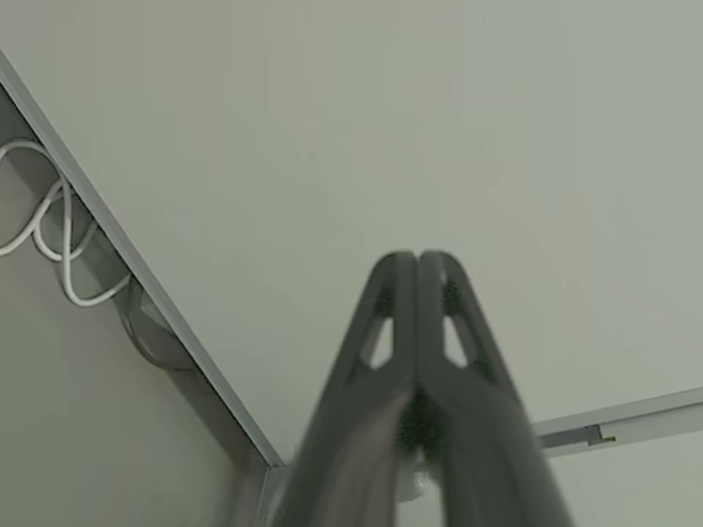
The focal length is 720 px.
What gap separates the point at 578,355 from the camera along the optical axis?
81.3 cm

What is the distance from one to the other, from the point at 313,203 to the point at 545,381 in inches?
13.90

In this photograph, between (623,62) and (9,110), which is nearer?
(623,62)

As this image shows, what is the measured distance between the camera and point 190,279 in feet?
2.671

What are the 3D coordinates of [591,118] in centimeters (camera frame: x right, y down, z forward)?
(22.3, -13.5, 64.3)

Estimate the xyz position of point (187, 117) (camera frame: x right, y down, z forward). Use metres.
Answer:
(-0.154, -0.140, 0.697)

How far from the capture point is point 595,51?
60.6cm

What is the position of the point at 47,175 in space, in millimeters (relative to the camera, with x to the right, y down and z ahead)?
(-329, -97, 818)

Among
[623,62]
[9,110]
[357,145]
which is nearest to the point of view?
[623,62]

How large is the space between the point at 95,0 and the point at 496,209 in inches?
16.33

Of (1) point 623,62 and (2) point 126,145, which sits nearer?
(1) point 623,62

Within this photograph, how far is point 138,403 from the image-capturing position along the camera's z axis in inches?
34.19

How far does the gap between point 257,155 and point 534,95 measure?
0.891ft

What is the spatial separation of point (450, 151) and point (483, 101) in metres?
0.059

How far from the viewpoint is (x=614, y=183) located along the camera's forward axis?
0.678 metres

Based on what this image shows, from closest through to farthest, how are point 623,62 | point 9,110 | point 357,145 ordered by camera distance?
point 623,62 < point 357,145 < point 9,110

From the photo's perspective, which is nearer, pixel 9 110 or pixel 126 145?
pixel 126 145

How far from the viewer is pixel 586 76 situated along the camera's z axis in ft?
2.038

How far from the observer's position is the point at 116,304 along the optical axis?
0.875 m

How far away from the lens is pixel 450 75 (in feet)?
2.090

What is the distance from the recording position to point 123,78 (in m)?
0.682

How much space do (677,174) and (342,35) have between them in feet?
1.135

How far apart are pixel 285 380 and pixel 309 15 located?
448 mm
